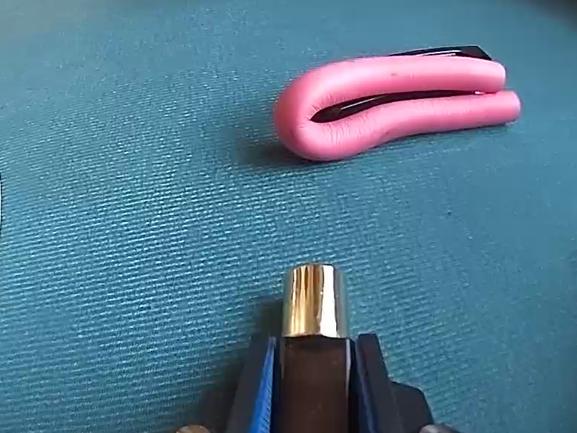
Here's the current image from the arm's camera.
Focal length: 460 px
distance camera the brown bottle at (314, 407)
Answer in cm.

10.2 centimeters

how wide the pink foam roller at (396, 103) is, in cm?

3.5 centimeters

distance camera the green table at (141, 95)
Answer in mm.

205 millimeters

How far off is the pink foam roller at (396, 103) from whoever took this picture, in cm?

18.0 centimeters

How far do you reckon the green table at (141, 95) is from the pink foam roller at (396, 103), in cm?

12.0 centimeters

